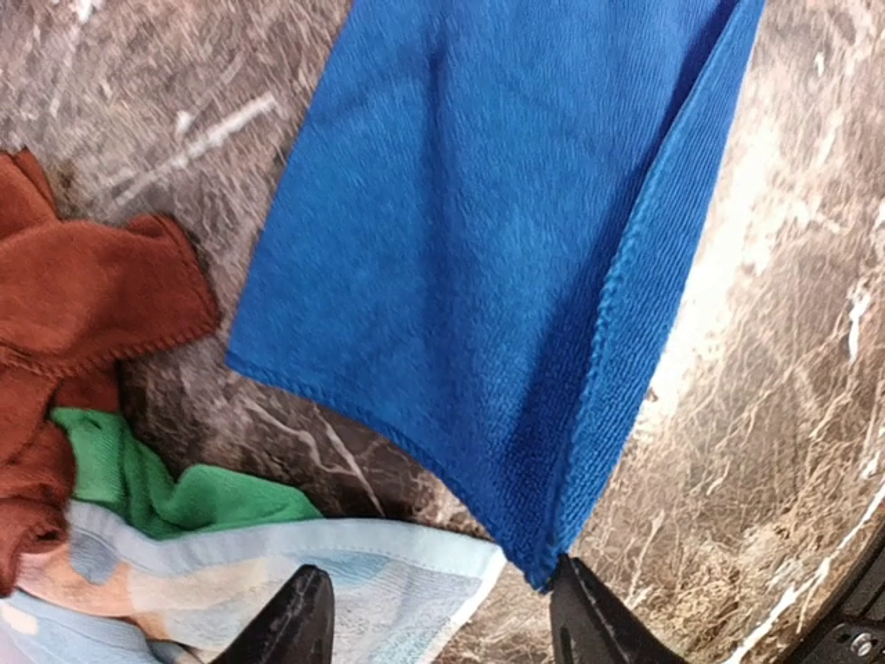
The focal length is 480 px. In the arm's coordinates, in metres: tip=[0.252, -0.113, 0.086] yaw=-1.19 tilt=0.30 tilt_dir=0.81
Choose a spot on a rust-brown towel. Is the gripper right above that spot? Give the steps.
Rust-brown towel: at (93, 296)
Going straight down, the gripper lands at: (460, 490)
Offset right in the picture ≈ -0.143 m
Offset up in the picture ≈ 0.062 m
Picture right, in the arm's axes = (cos(yaw), sin(yaw)) = (cos(-1.19), sin(-1.19)) = (0.372, -0.928)
Picture up, in the arm's axes = (-sin(yaw), cos(yaw)) = (0.928, 0.372)
Move = offset right · picture right + offset up · picture up = -0.143 · (0.372, -0.928) + 0.062 · (0.928, 0.372) = (0.004, 0.156) m
New position = tip + move = (0.252, -0.113) + (0.004, 0.156) = (0.256, 0.043) m
Distance to move = √(0.004² + 0.156²) = 0.156 m
Lined up (within 0.02 m)? 0.156 ≥ 0.02, so no
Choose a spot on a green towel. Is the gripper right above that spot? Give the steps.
Green towel: at (125, 477)
Going straight down, the gripper lands at: (460, 490)
Offset right in the picture ≈ -0.143 m
Offset up in the picture ≈ -0.016 m (measured parallel to the ground, though from here the point appears above the landing spot)
Picture right, in the arm's axes = (cos(yaw), sin(yaw)) = (cos(-1.19), sin(-1.19)) = (0.372, -0.928)
Picture up, in the arm's axes = (-sin(yaw), cos(yaw)) = (0.928, 0.372)
Move = offset right · picture right + offset up · picture up = -0.143 · (0.372, -0.928) + (-0.016) · (0.928, 0.372) = (-0.068, 0.127) m
New position = tip + move = (0.252, -0.113) + (-0.068, 0.127) = (0.184, 0.014) m
Distance to move = √((-0.068)² + 0.127²) = 0.144 m
Lined up (within 0.02 m)? 0.144 ≥ 0.02, so no
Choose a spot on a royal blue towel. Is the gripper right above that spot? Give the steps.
Royal blue towel: at (474, 255)
Going straight down, the gripper lands at: (460, 490)
Offset right in the picture ≈ 0.003 m
Offset up in the picture ≈ 0.070 m
Picture right, in the arm's axes = (cos(yaw), sin(yaw)) = (cos(-1.19), sin(-1.19)) = (0.372, -0.928)
Picture up, in the arm's axes = (-sin(yaw), cos(yaw)) = (0.928, 0.372)
Move = offset right · picture right + offset up · picture up = 0.003 · (0.372, -0.928) + 0.070 · (0.928, 0.372) = (0.066, 0.023) m
New position = tip + move = (0.252, -0.113) + (0.066, 0.023) = (0.318, -0.090) m
Distance to move = √(0.066² + 0.023²) = 0.070 m
Lined up (within 0.02 m)? 0.070 ≥ 0.02, so no
